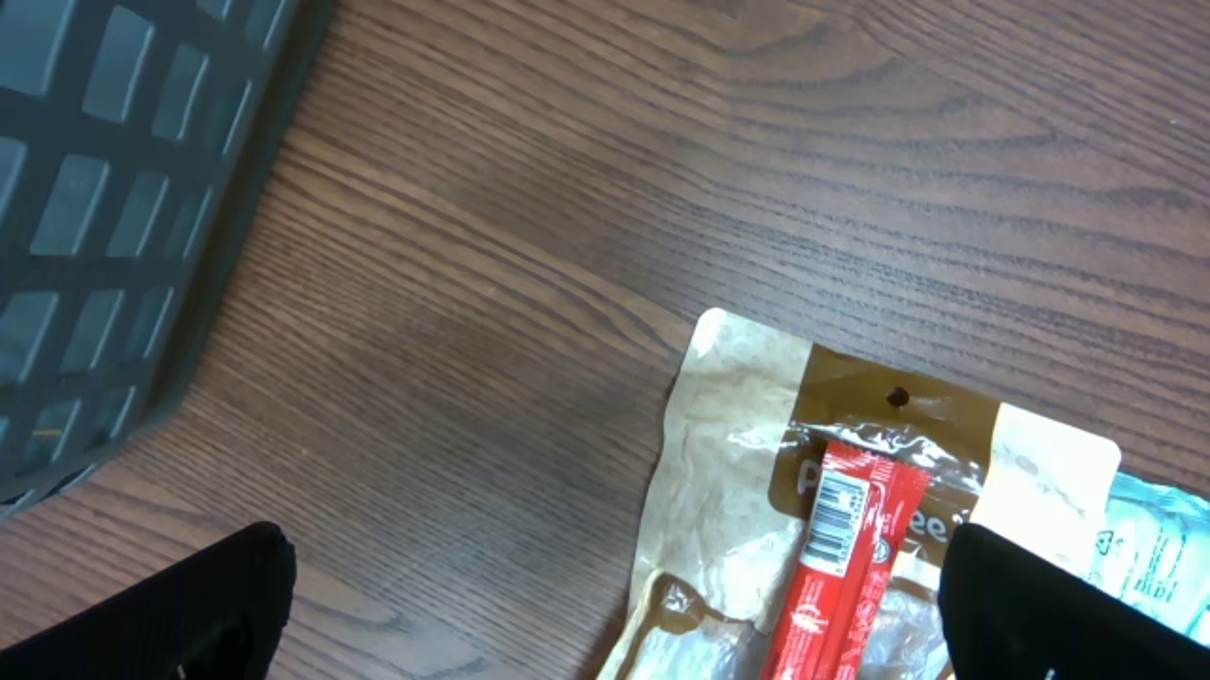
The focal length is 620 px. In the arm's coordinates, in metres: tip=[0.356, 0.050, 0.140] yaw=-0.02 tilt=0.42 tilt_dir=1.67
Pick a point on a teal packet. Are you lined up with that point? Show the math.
Teal packet: at (1154, 539)
Going straight down, the gripper lands at: (624, 413)
Offset right in the image ≈ 0.189 m
Offset up in the image ≈ -0.039 m
Image right, in the arm's axes = (cos(yaw), sin(yaw)) = (cos(-0.02), sin(-0.02)) = (1.000, -0.020)
Image up, in the arm's axes = (-sin(yaw), cos(yaw)) = (0.020, 1.000)
Move = offset right * image right + offset up * image up = 0.189 * (1.000, -0.020) + (-0.039) * (0.020, 1.000) = (0.188, -0.043) m
Goal = tip + move = (0.356, 0.050) + (0.188, -0.043) = (0.544, 0.007) m
Length of the move = sqrt(0.188^2 + (-0.043)^2) = 0.193 m
Lined up (within 0.02 m)? 0.193 >= 0.02, so no
